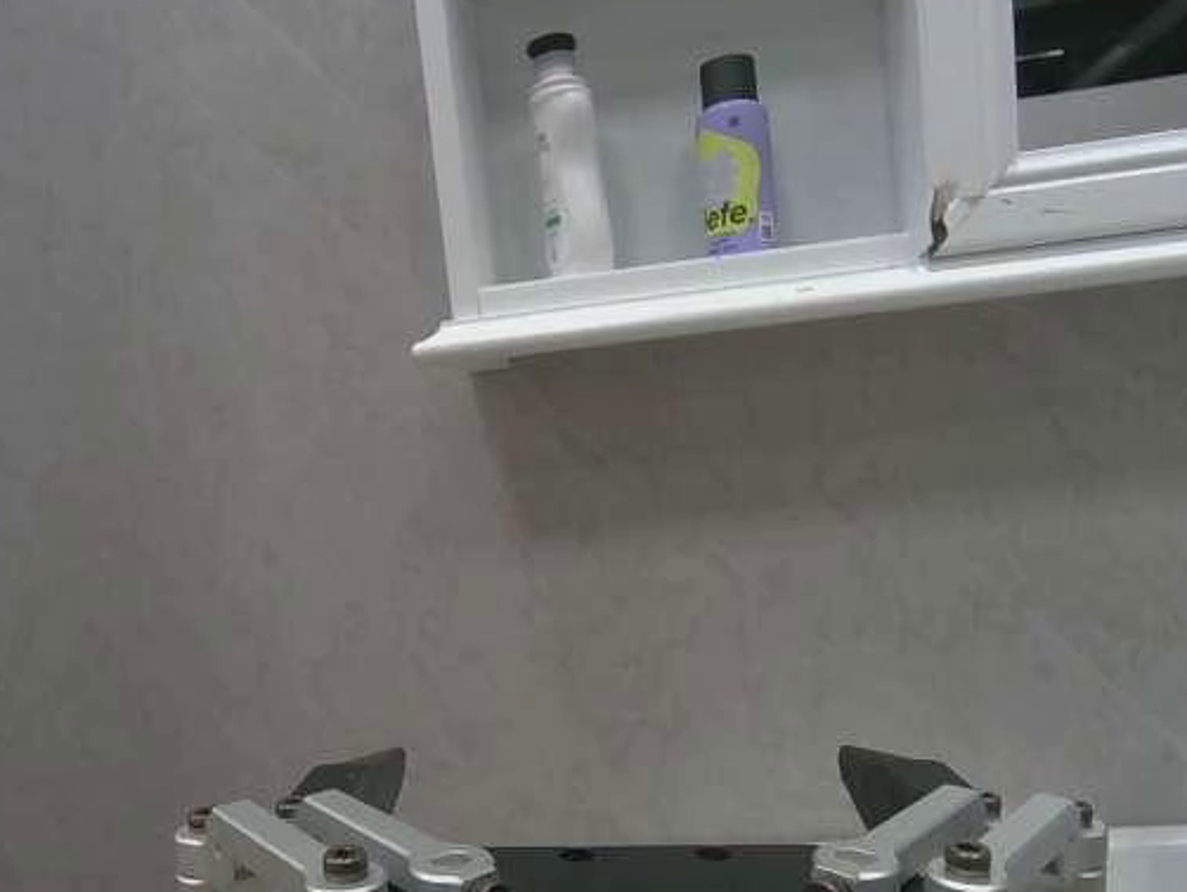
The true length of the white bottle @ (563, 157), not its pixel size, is 13.4 centimeters.
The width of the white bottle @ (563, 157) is 3.8 centimeters.
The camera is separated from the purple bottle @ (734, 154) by 55.1 centimeters.
